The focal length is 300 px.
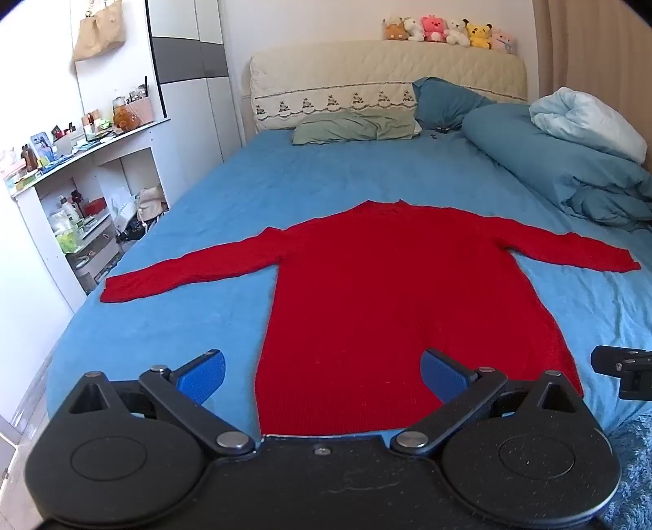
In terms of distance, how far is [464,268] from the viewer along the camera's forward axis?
20.27 inches

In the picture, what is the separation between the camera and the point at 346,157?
1186 mm

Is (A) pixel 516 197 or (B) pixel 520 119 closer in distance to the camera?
(A) pixel 516 197

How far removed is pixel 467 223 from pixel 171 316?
0.662m

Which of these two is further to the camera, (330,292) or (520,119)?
(520,119)

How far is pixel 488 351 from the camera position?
354mm

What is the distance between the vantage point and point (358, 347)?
1.309 feet

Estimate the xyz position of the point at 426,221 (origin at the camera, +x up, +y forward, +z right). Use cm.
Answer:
(14.6, 67.0, 24.4)

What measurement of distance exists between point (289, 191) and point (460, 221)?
0.523 m

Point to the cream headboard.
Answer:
(387, 77)

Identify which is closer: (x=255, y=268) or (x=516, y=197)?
(x=255, y=268)

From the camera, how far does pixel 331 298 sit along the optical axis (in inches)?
19.40

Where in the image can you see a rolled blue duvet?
(571, 162)

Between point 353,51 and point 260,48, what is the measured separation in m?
0.647

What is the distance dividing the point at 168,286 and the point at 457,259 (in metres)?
0.568

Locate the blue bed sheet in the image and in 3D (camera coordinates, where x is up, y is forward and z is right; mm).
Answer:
(171, 326), at (-72, 476, -258)

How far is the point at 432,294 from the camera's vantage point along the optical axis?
18.44 inches

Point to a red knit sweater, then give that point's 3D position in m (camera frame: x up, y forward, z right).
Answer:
(390, 294), at (-0.016, 0.485, 0.113)

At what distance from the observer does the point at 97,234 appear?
108.2 centimetres

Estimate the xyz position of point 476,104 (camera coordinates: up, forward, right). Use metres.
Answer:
(1.072, 1.406, 0.923)

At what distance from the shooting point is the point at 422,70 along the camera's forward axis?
58.80 inches
